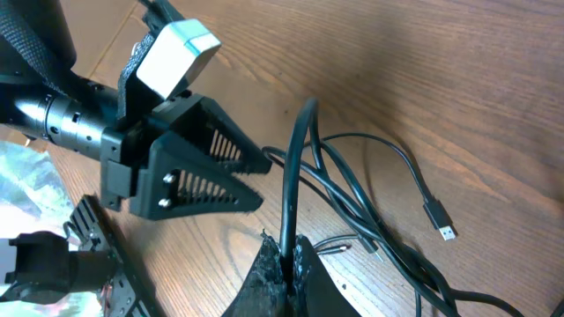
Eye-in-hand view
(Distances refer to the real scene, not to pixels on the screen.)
The distance from pixel (268, 215) to pixel (48, 154) is 818 millimeters.
The distance from pixel (414, 232) to pixel (103, 242) is 516 millimeters.
The distance from pixel (308, 31) to pixel (40, 246) is 500 millimeters.
Looking at pixel (48, 154) and pixel (103, 242), the camera sits closer to pixel (103, 242).
Pixel (40, 246) and pixel (67, 143) differ in depth, and the closer of them is pixel (67, 143).
Pixel (268, 215) is at a depth of 393 millimeters.
In this photo, of pixel (308, 31) and pixel (414, 232), the one closer to the camera is pixel (414, 232).
